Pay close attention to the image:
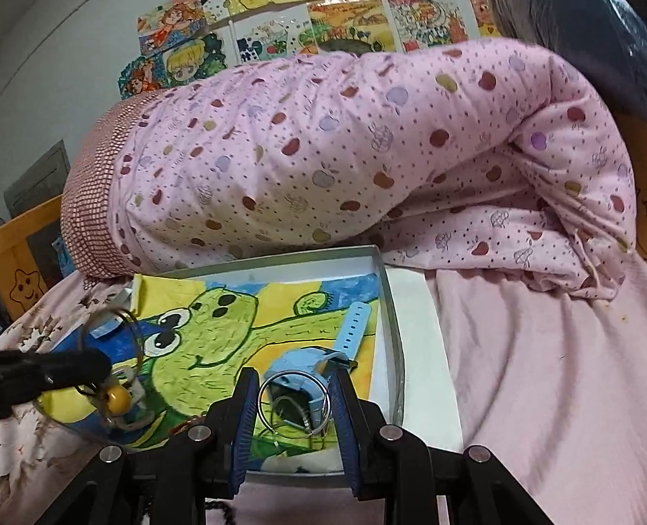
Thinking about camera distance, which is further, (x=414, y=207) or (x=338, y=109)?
(x=414, y=207)

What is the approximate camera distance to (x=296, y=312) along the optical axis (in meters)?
0.300

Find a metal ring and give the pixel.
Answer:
(294, 402)

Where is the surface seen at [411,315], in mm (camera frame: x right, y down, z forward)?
(85, 48, 274)

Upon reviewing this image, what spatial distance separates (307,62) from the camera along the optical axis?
0.369 metres

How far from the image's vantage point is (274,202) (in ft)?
0.973

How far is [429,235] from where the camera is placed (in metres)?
0.336

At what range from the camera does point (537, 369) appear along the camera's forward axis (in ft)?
0.550

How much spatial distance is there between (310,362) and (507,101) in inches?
10.77

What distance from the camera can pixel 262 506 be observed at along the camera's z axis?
127 mm

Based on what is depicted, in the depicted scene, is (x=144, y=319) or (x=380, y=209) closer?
(x=380, y=209)

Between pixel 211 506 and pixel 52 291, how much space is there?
571 millimetres

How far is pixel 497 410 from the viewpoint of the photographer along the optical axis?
0.150 metres

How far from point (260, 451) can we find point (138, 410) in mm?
123

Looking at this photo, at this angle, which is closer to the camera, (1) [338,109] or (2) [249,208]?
(1) [338,109]

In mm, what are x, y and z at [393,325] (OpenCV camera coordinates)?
(53, 46, 216)

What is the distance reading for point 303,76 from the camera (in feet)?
1.055

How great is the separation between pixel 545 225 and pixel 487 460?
29.7 centimetres
